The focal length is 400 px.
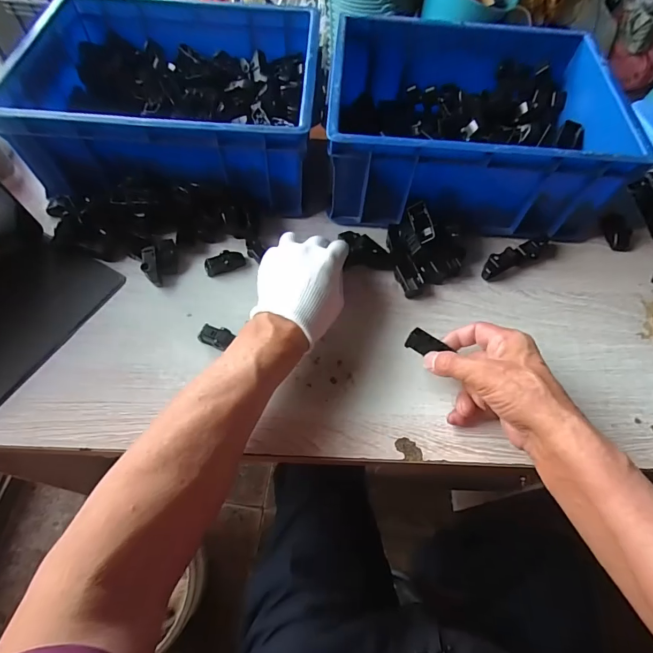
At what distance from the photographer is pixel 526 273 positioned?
48.4cm

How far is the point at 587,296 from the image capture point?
0.469 m

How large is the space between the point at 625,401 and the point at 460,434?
0.179 metres

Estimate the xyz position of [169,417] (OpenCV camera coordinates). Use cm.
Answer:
(-11.7, 6.8, 29.7)

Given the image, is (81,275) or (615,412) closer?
(615,412)

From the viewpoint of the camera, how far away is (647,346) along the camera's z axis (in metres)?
0.440

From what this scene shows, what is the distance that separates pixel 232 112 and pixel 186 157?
0.436ft

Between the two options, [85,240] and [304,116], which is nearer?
[304,116]

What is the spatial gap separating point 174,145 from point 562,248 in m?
0.482

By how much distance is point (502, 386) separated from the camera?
32.2 cm

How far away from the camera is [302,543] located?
1.646 feet

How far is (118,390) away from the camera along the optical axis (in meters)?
0.399

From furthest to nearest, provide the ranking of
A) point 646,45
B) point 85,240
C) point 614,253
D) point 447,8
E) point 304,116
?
point 646,45 → point 447,8 → point 614,253 → point 85,240 → point 304,116

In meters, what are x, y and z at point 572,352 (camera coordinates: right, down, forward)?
(0.266, 0.028, 0.429)

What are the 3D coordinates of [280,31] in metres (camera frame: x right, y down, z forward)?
(-0.063, -0.405, 0.540)

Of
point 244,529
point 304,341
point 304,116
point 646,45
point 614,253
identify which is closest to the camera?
point 304,341

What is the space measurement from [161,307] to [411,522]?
0.941m

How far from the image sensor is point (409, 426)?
1.272ft

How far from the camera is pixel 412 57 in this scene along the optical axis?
556 mm

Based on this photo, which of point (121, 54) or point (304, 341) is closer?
point (304, 341)

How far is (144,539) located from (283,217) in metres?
0.382

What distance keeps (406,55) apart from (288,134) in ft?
0.933

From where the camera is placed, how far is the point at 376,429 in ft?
1.261
